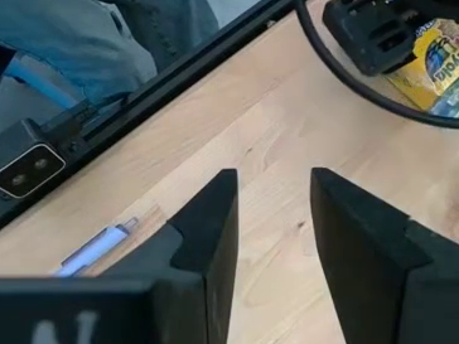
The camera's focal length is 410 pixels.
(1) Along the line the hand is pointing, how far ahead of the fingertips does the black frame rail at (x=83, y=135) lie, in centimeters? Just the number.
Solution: 21.3
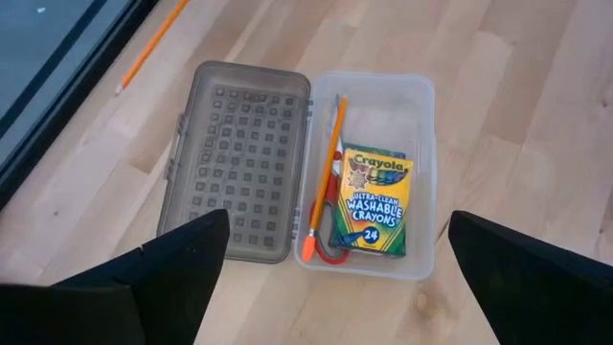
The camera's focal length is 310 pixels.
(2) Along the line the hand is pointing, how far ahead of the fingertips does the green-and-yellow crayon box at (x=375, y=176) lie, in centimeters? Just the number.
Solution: 19.7
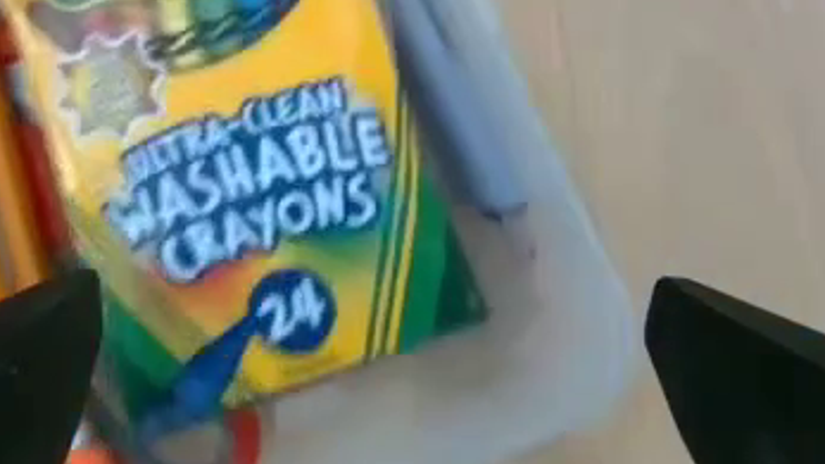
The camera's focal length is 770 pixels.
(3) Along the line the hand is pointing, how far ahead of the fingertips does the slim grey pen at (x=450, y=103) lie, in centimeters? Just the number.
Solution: 7.6
